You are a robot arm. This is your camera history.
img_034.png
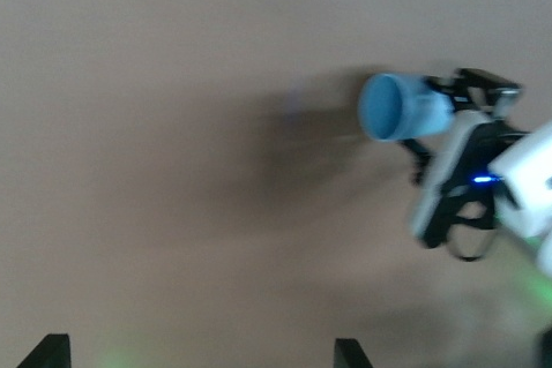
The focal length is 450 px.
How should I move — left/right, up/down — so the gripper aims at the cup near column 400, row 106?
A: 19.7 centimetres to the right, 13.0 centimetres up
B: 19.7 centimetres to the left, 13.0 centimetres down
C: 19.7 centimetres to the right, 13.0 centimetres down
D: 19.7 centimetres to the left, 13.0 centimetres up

A: 19.7 centimetres to the right, 13.0 centimetres up

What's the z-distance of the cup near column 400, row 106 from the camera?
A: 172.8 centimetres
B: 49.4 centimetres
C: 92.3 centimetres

B: 49.4 centimetres

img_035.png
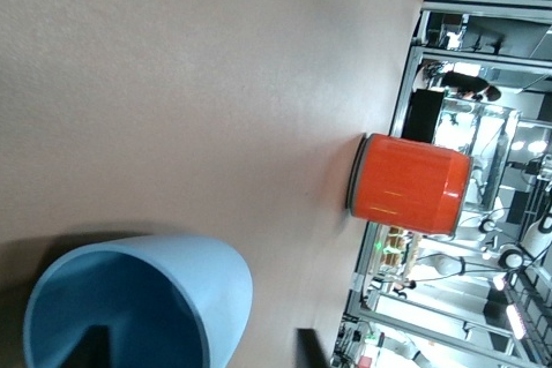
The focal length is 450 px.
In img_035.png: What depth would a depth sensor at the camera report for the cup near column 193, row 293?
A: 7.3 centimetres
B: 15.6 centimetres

B: 15.6 centimetres

